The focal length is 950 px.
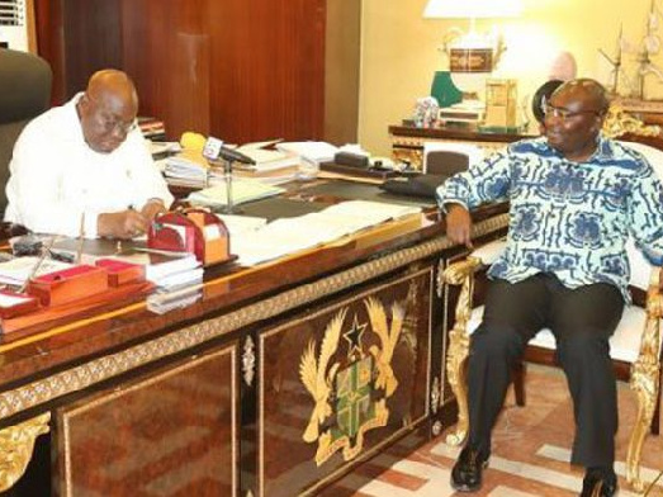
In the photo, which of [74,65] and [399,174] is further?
[74,65]

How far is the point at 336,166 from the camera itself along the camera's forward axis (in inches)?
123

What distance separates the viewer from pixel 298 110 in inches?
175

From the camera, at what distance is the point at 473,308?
8.90 ft

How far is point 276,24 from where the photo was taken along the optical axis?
435 centimetres

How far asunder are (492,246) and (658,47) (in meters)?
1.61

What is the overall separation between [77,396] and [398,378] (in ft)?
3.79

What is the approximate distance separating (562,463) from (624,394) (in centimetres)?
63

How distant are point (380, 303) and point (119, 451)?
0.92m

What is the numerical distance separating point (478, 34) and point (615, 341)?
2.02 meters

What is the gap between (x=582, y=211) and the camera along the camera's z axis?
2.51 m

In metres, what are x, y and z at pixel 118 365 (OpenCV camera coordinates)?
(-0.36, 0.20, 1.62)

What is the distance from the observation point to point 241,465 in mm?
1978

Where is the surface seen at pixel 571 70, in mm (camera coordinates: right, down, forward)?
(957, -711, 3808)

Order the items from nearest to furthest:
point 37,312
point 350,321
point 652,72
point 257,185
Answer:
point 37,312 → point 350,321 → point 257,185 → point 652,72

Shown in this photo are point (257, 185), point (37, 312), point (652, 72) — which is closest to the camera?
point (37, 312)

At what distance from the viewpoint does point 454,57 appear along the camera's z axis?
3.93m

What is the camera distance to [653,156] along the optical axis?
280cm

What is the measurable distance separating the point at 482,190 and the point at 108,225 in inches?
41.8

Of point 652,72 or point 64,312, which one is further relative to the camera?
point 652,72

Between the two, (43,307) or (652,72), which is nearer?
(43,307)

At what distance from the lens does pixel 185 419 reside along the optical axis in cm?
180

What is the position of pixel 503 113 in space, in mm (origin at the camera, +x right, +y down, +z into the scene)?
(699, -548, 3863)
